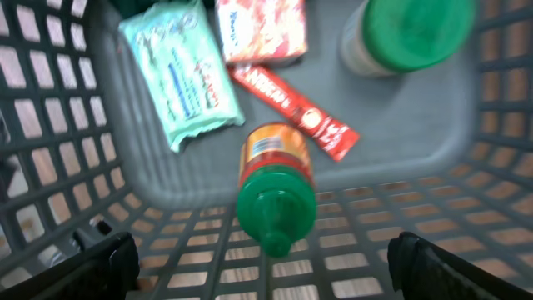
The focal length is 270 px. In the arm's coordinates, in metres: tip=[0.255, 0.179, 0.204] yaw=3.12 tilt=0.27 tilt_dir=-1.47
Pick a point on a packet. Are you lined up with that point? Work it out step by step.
Packet: at (169, 37)
Going straight down, the gripper lands at: (265, 233)
Gap right in the picture ≈ -0.090 m
Gap up in the picture ≈ 0.104 m
Picture right, in the arm's axes = (cos(yaw), sin(yaw)) = (cos(3.12), sin(3.12)) = (-1.000, 0.022)
Picture up, in the arm's axes = (-sin(yaw), cos(yaw)) = (-0.022, -1.000)
Move = gap right * picture right + gap up * picture up = -0.090 * (-1.000, 0.022) + 0.104 * (-0.022, -1.000) = (0.088, -0.106) m
Goal = tip + move = (0.255, 0.179) + (0.088, -0.106) = (0.343, 0.073) m
Length of the move = sqrt(0.088^2 + (-0.106)^2) = 0.138 m
Lined up (within 0.02 m)? 0.138 >= 0.02, so no
